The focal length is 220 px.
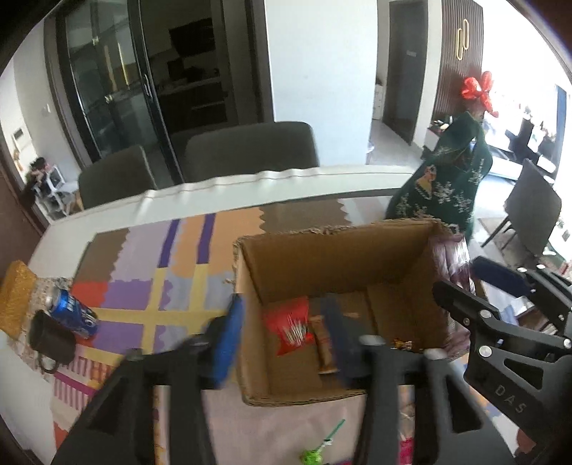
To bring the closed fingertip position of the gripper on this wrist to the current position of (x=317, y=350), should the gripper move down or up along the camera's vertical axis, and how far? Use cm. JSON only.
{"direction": "down", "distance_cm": 10.4}

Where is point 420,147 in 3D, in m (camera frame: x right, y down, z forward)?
(1.605, -1.127, 2.036)

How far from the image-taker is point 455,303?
0.315 ft

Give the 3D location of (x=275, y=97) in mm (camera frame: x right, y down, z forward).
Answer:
(-46, -794, 1012)

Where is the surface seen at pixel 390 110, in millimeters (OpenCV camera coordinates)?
(1634, -2028, 2629)

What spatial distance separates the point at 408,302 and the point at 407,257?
8.4 centimetres

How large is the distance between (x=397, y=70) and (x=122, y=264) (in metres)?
3.632

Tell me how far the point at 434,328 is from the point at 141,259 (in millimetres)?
529

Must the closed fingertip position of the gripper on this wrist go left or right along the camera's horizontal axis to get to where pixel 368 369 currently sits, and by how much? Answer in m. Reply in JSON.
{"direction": "right", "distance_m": 0.029}

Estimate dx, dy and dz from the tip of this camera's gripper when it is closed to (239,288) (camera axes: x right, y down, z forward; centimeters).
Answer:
(-3.6, 0.3, 4.6)

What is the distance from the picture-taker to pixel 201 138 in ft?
1.722

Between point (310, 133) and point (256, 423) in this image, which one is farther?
point (310, 133)

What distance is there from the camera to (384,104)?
2623 millimetres

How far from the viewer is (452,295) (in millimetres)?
102

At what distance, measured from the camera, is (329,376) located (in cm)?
23.9

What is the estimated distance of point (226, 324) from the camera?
8.7 cm

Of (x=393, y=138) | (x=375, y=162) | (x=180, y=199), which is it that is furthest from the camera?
(x=393, y=138)

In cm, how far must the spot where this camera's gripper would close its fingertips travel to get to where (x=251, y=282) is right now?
12.1

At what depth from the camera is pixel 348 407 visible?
0.213 m

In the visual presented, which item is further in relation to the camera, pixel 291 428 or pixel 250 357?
pixel 291 428

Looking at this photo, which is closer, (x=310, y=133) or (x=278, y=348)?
(x=278, y=348)

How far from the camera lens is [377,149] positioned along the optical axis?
2.138 meters

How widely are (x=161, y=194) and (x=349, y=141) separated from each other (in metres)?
1.170

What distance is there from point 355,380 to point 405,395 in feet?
0.853

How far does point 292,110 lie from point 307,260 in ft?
3.748

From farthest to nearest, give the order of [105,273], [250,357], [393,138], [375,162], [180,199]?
1. [393,138]
2. [375,162]
3. [180,199]
4. [105,273]
5. [250,357]

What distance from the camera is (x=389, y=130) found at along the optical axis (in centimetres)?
258.0
